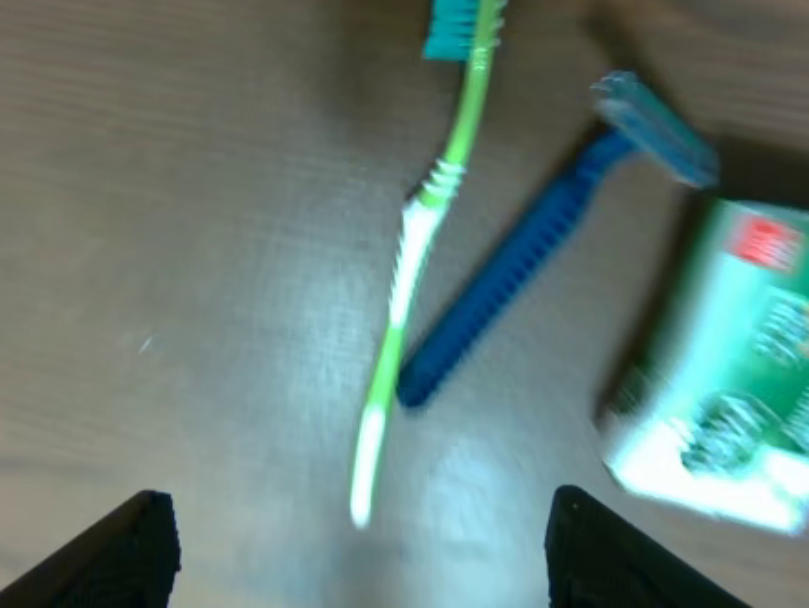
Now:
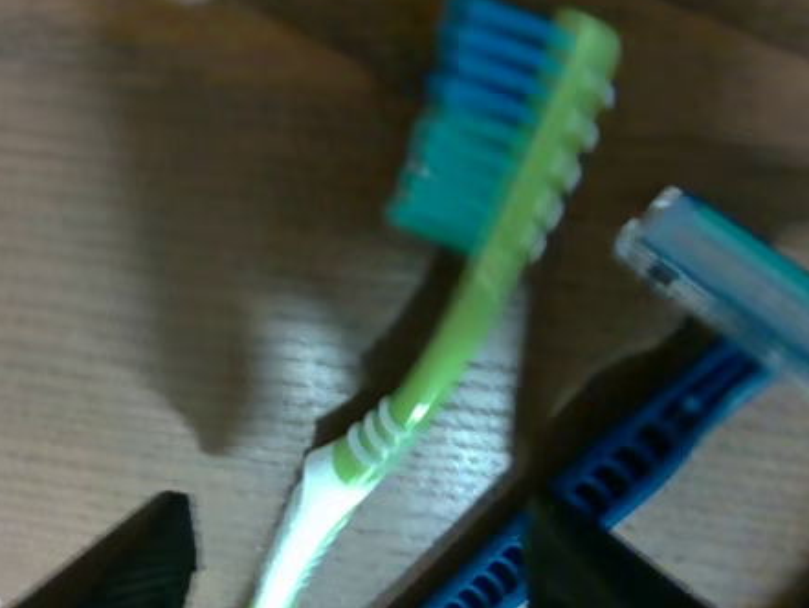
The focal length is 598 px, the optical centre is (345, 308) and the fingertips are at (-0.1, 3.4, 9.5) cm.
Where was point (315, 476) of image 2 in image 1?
[410, 212]
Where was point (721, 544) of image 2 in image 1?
[603, 279]
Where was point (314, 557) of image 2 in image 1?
[419, 261]
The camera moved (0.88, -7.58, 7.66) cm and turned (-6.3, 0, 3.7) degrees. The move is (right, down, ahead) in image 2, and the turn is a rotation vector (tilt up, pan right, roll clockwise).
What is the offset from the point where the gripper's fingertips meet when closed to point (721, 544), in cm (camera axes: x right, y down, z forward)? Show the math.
Same point in image 1: (603, 279)
Lens distortion: small
Without the rotation = (603, 279) rotated by (6.3, 0, -3.7) degrees = (602, 196)
Disparity in y = 196 - 544 = -348 px
Pixels from centre = 196 - 308 = -112 px
Depth = (focal length * move down - pixels from centre * move ahead) / disparity = (598 * (-7.58) - (-112) * 7.66) / (-348) = (-4532.84 - (-857.92)) / (-348) = -3674.92 / (-348) = 10.6 cm
Right of the camera = (x - centre x) * depth / focal length = (721 - 345) * 10.6 / 598 = 6.7 cm
Down from the camera = (y - centre y) * depth / focal length = (544 - 308) * 10.6 / 598 = 4.2 cm
Offset = (right, down, depth) - fingertips = (6.7, 4.2, 10.6) - (-0.1, 3.4, 9.5) = (6.8, 0.8, 1.1) cm
Between the fingers? no
